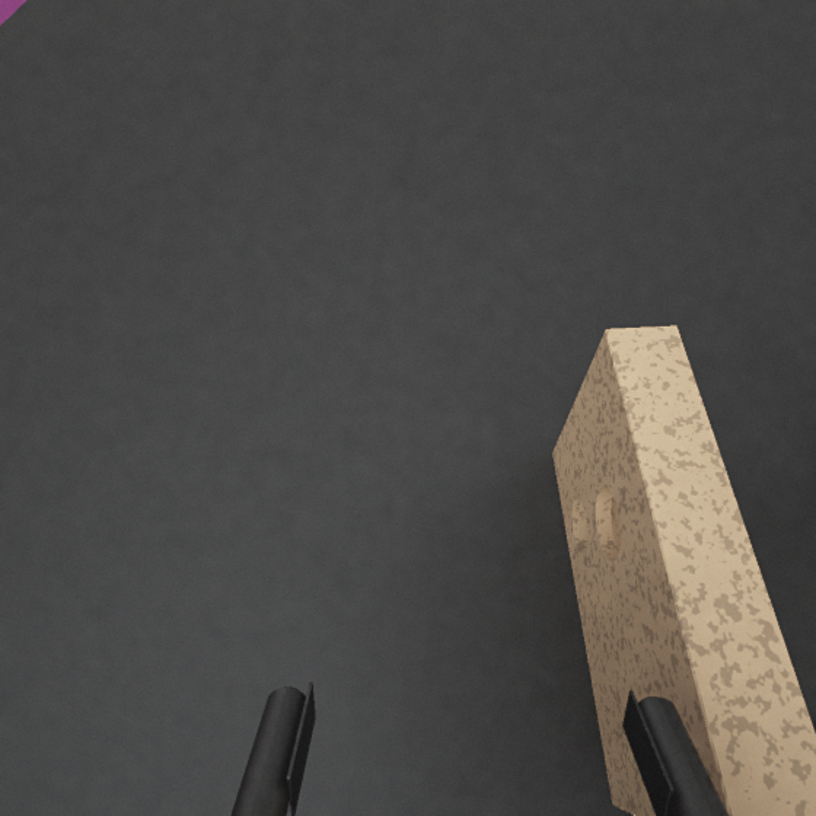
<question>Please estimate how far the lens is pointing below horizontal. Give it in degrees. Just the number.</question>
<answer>60</answer>
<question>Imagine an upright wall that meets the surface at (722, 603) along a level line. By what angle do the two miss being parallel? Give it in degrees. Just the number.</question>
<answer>90</answer>
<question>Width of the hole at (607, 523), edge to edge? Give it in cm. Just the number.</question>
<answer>2.6</answer>
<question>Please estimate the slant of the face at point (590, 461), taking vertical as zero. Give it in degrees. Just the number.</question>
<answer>0</answer>
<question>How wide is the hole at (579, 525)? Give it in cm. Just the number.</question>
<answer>2.3</answer>
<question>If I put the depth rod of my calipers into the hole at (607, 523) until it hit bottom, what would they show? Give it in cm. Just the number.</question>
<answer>0.6</answer>
